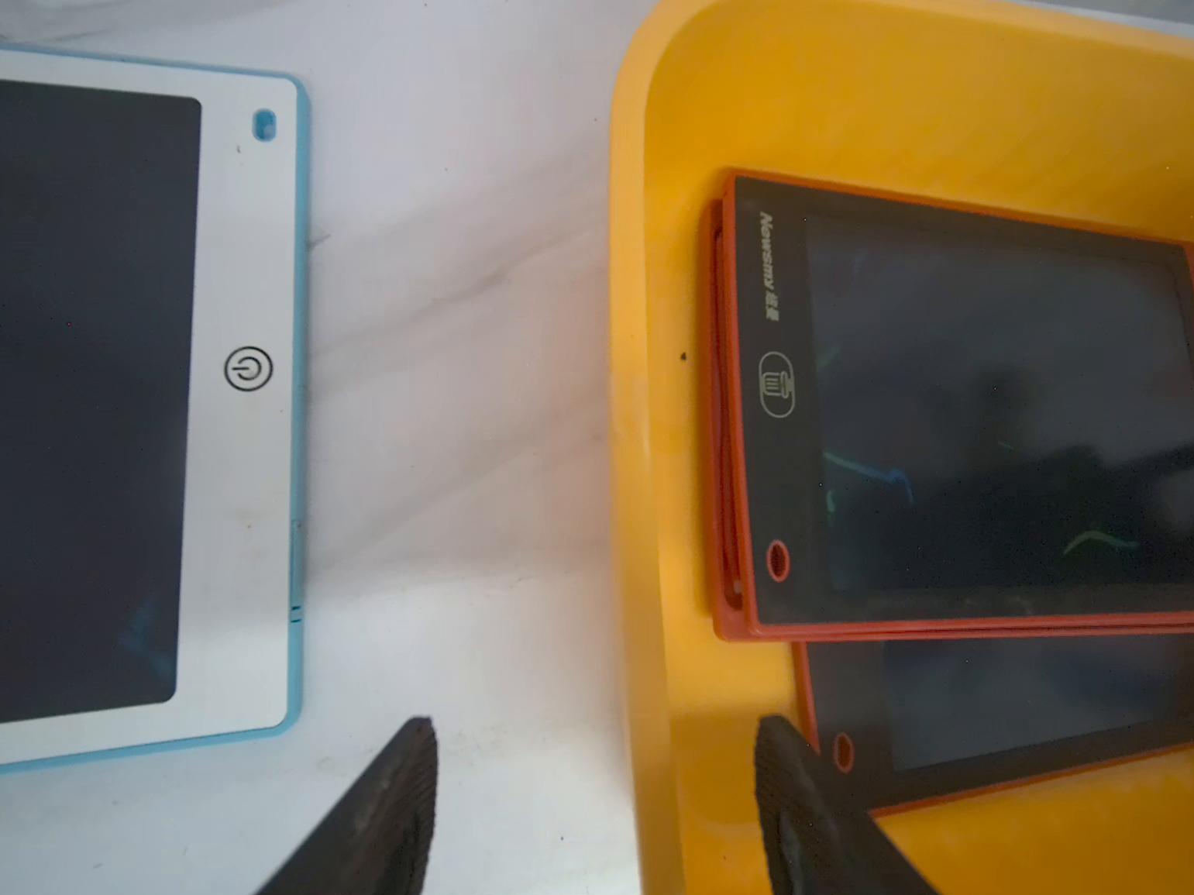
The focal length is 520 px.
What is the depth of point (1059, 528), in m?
0.18
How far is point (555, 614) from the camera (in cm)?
16.5
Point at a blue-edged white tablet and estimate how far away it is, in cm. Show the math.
Location: (88, 211)
Endpoints: (84, 58), (84, 752)
Size in pixels = 752 - 58 = 694 px
Actual size ≈ 18.6 cm
Distance from the camera = focal length * actual size / size in pixels = 520 * 18.6 / 694 = 13.9 cm
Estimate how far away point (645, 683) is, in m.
0.10
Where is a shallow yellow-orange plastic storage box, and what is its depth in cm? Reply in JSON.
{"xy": [976, 101], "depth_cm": 16.3}
